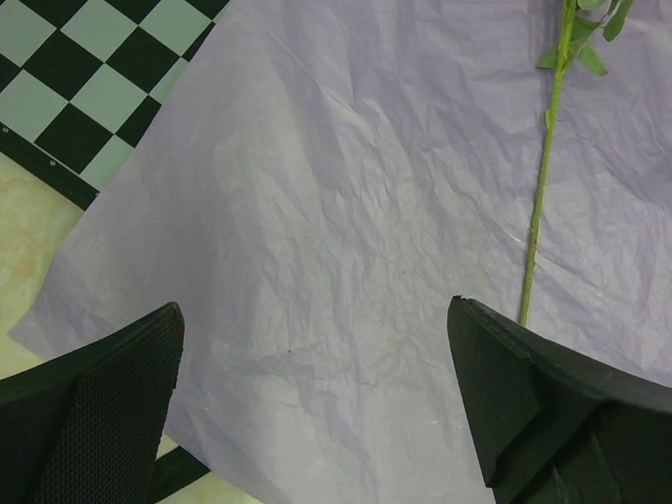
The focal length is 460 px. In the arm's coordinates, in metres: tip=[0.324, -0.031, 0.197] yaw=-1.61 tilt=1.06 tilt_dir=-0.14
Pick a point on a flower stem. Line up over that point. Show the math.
Flower stem: at (565, 23)
Going straight down, the gripper lands at: (278, 323)
Error right in the picture ≈ 0.230 m
Error up in the picture ≈ 0.248 m
Picture right, in the arm's axes = (cos(yaw), sin(yaw)) = (cos(-1.61), sin(-1.61)) = (-0.039, -0.999)
Picture up, in the arm's axes = (-sin(yaw), cos(yaw)) = (0.999, -0.039)
Move = error right × picture right + error up × picture up = 0.230 × (-0.039, -0.999) + 0.248 × (0.999, -0.039) = (0.239, -0.239) m
Goal = tip + move = (0.324, -0.031) + (0.239, -0.239) = (0.563, -0.270) m
Length of the move = √(0.239² + (-0.239)²) = 0.338 m
Lined up before the move (within 0.02 m)? 0.338 ≥ 0.02, so no
